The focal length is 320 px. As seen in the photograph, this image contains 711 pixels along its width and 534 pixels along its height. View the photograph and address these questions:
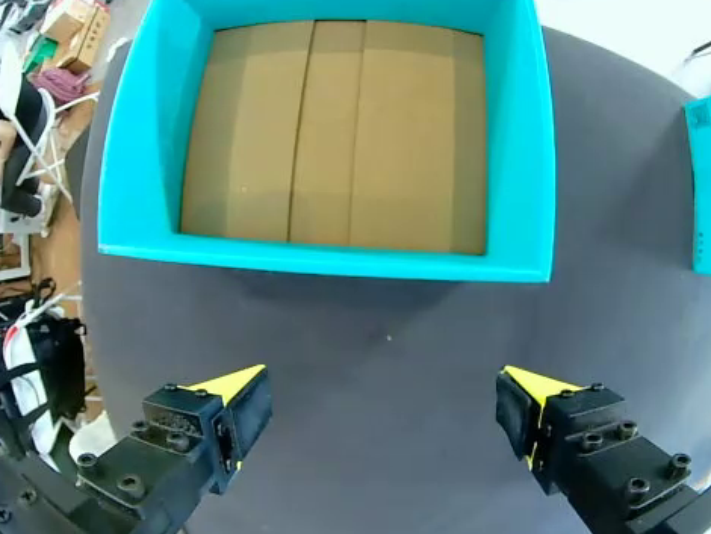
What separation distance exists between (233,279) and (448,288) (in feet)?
0.804

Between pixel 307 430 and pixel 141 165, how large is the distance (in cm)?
36.5

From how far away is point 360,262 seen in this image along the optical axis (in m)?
0.209

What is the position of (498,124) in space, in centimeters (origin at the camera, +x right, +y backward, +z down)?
(14.4, -28.0, -14.5)

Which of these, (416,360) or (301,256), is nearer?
(301,256)

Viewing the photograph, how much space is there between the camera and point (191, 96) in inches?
12.67

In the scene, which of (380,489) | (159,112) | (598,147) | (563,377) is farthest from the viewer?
(380,489)

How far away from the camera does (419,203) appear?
0.328 m

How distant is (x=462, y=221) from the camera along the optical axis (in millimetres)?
327

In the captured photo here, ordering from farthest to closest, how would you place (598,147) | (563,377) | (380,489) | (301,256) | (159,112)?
1. (380,489)
2. (563,377)
3. (598,147)
4. (159,112)
5. (301,256)

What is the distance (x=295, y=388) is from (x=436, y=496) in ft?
0.884

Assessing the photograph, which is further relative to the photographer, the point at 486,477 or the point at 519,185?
the point at 486,477

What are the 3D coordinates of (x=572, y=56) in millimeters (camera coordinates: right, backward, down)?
(292, -292, -289)

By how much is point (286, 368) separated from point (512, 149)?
1.111ft

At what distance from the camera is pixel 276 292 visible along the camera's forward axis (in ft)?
1.164

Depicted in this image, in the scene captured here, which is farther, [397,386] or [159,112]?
[397,386]

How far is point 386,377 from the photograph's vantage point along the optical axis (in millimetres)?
357

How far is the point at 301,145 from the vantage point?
331 millimetres

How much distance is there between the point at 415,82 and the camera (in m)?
0.313

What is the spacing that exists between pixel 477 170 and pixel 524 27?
0.542 feet

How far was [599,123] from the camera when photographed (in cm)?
30.1

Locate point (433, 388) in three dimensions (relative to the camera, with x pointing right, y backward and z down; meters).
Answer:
(0.090, -0.354, 0.145)

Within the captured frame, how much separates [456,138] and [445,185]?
0.055 m
